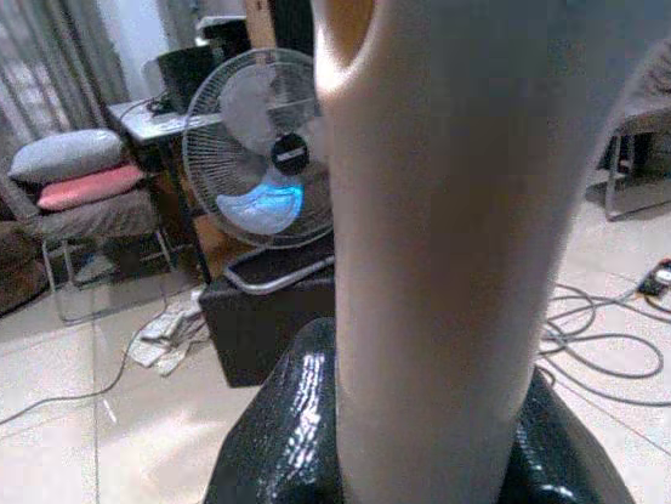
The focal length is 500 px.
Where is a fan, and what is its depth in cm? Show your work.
Position in the image: (254, 152)
Edges: (245, 53), (268, 293)
Span in the image = √((268 − 245)² + (293 − 53)²) = 241 px
Actual span ≈ 50.1 cm
Distance from the camera = focal length × actual span ÷ span in the image = 500 × 50.1 ÷ 241 = 103.9 cm
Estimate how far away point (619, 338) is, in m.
1.21
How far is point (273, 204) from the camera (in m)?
1.09
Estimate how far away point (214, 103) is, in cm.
99.8
